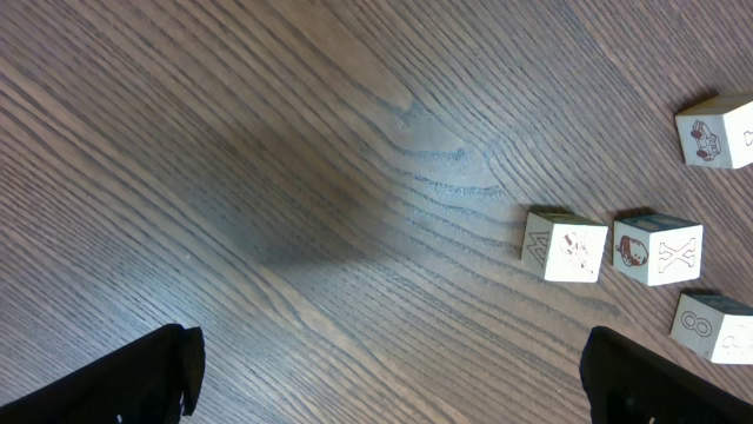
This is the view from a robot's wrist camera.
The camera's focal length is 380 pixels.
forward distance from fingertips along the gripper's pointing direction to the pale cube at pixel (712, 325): 9.8 centimeters
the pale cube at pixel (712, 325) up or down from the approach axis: down
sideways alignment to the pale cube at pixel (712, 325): right 19.4 centimeters
